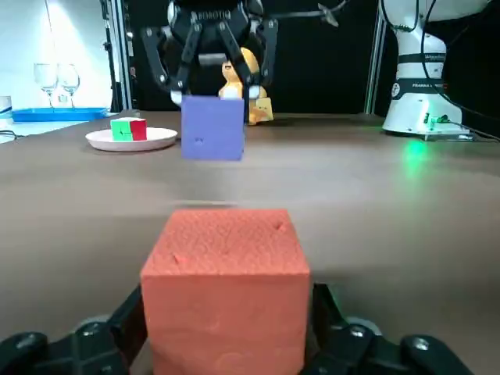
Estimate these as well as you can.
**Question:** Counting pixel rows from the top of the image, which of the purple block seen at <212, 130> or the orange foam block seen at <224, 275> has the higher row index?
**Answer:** the orange foam block

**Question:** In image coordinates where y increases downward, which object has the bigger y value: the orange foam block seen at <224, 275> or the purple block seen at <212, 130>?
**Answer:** the orange foam block

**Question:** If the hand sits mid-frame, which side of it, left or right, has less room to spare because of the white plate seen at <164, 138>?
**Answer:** left

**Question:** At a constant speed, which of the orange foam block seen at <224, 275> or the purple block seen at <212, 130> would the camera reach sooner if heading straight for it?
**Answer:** the orange foam block

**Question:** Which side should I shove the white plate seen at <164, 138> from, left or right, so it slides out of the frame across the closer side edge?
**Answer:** right

